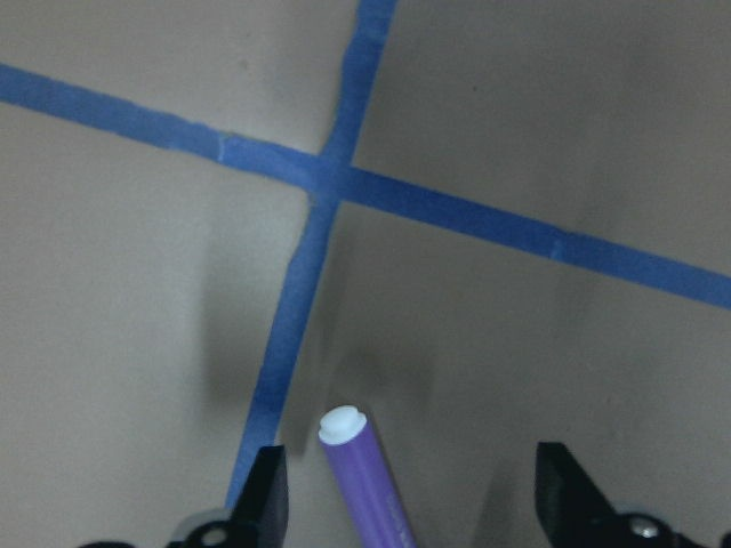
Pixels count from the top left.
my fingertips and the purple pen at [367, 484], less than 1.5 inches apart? Yes.
